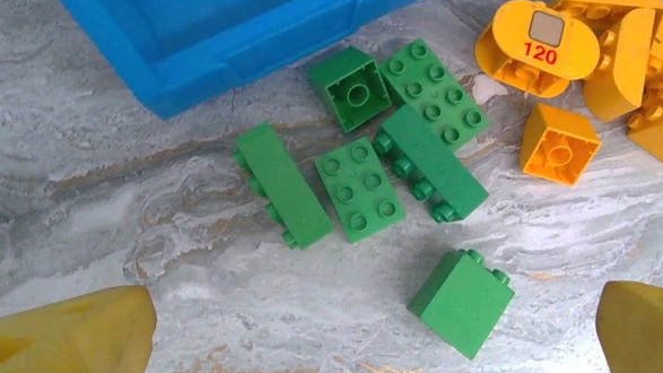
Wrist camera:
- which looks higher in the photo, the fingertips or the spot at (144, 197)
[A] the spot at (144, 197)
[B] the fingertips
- A
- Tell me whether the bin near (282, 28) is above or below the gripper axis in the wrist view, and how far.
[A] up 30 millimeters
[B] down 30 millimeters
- A
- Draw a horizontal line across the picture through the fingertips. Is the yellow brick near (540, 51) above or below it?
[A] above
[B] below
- A
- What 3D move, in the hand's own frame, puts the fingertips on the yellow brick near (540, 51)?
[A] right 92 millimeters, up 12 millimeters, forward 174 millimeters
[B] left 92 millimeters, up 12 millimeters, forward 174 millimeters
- A
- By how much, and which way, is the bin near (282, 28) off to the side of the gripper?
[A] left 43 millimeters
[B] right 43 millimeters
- A
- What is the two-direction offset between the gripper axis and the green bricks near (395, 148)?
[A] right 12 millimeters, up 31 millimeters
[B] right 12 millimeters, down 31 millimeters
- B
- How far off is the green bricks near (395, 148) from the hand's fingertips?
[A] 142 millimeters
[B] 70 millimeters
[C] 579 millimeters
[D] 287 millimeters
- A
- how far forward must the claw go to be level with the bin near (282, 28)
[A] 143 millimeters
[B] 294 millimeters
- A
